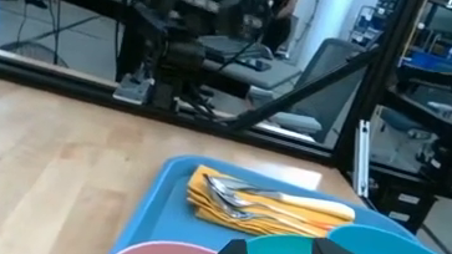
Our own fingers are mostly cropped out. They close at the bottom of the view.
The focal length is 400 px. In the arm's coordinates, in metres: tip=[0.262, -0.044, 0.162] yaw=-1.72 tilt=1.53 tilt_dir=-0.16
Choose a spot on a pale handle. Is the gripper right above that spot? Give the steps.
Pale handle: at (319, 206)
Going straight down, the gripper lands: below the picture
Offset right in the picture ≈ 0.141 m
Offset up in the picture ≈ 0.375 m
Picture right, in the arm's axes = (cos(yaw), sin(yaw)) = (cos(-1.72), sin(-1.72)) = (-0.149, -0.989)
Picture up, in the arm's axes = (-sin(yaw), cos(yaw)) = (0.989, -0.149)
Move = offset right × picture right + offset up × picture up = 0.141 × (-0.149, -0.989) + 0.375 × (0.989, -0.149) = (0.350, -0.195) m
Target = tip + move = (0.262, -0.044) + (0.350, -0.195) = (0.612, -0.239) m
Length of the move = √(0.350² + (-0.195)²) = 0.401 m
Lined up (within 0.02 m)? 0.401 ≥ 0.02, so no
